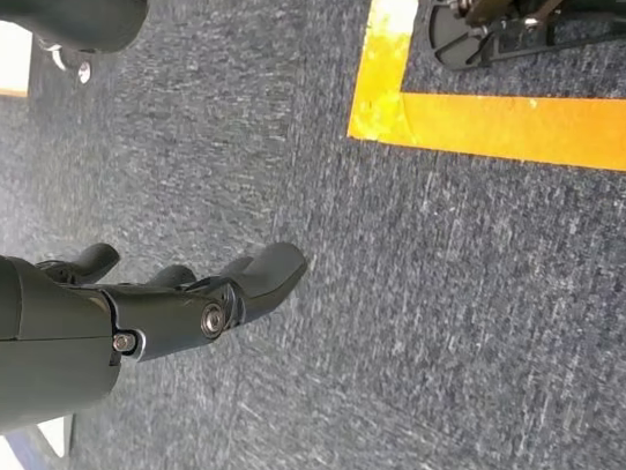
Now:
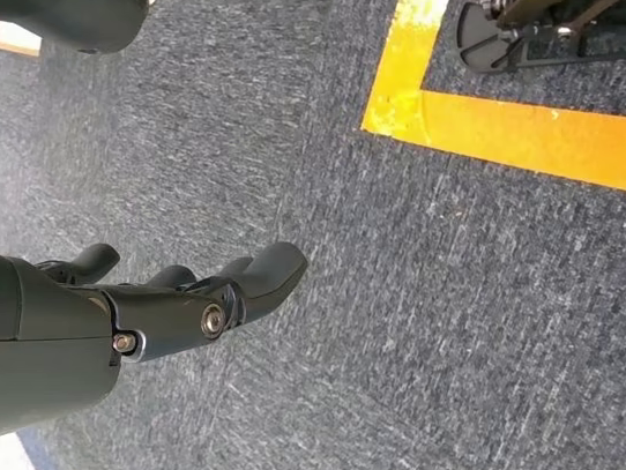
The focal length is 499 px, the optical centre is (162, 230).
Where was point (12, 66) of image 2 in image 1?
[1, 109]
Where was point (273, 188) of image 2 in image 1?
[267, 203]
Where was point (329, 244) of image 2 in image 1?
[328, 252]
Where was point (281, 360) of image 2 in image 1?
[291, 375]
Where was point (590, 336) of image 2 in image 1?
[597, 318]
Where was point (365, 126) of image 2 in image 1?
[351, 133]
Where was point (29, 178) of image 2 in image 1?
[25, 217]
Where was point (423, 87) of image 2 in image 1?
[403, 89]
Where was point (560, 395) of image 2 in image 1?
[575, 381]
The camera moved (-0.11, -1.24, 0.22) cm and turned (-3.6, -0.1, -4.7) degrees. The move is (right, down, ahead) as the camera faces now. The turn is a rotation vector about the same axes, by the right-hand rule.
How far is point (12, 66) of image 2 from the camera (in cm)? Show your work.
Match in image 1: (1, 109)
Lens distortion: small
Corrected for the turn = (1, 109) rotated by (3.6, 0.1, 4.7) degrees = (11, 62)
Disparity in y = 62 − 66 = -4 px, too small to triangulate
Estimated depth ≈ 159.9 cm
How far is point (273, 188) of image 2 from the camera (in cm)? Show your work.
Match in image 1: (267, 203)
Lens distortion: small
Corrected for the turn = (267, 203) rotated by (3.6, 0.1, 4.7) degrees = (272, 180)
Disparity in y = 180 − 188 = -8 px, too small to triangulate
Estimated depth ≈ 70.7 cm
